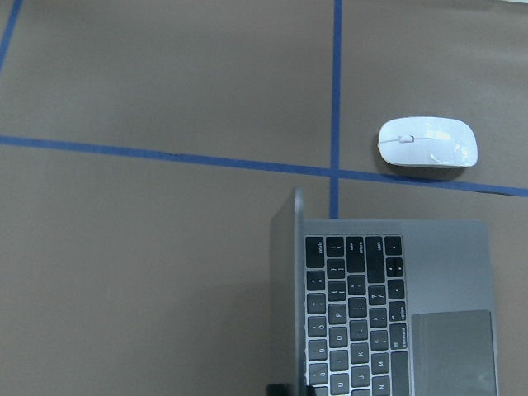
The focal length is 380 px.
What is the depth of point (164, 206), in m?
0.408
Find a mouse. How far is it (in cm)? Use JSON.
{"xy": [427, 142], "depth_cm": 42.2}
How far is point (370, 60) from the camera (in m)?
0.476
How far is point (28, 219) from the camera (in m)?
0.396
